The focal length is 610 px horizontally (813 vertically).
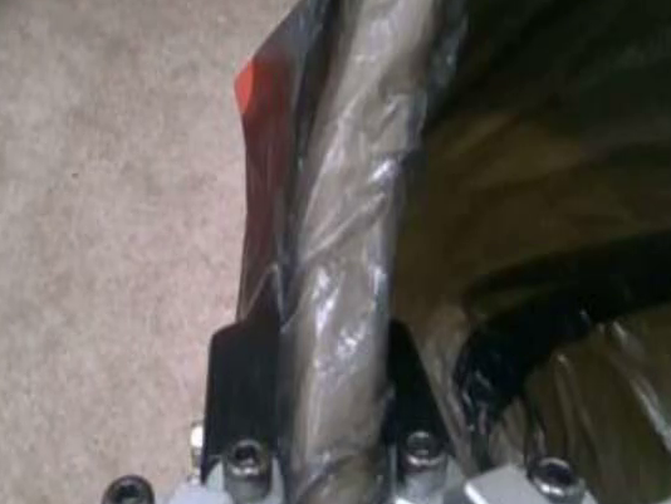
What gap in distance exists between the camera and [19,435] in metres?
0.46

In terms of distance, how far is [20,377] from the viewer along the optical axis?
0.49 m

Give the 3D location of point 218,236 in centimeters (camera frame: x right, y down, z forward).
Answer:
(-12.3, -1.2, 64.2)

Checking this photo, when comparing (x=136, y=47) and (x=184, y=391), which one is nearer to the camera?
(x=184, y=391)

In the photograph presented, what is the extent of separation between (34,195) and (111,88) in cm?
18.0

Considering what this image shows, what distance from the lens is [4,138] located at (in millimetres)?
666

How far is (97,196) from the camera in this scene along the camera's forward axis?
64.1cm

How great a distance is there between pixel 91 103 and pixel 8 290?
25.4 centimetres

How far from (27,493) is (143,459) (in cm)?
9.0

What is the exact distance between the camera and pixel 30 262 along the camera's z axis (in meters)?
0.57

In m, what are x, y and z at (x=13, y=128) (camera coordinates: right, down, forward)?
(-0.371, -0.108, 0.678)

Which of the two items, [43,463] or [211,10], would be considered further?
[211,10]

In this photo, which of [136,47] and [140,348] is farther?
[136,47]

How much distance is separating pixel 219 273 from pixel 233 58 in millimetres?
326

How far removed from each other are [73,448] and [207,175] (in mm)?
300

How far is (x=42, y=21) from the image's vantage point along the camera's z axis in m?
0.82

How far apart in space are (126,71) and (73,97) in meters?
0.08

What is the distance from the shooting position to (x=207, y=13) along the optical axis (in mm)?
915

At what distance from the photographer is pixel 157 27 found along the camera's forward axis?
0.87 metres

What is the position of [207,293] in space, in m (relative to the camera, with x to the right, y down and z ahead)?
(-0.124, 0.030, 0.595)

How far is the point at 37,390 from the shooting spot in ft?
1.61
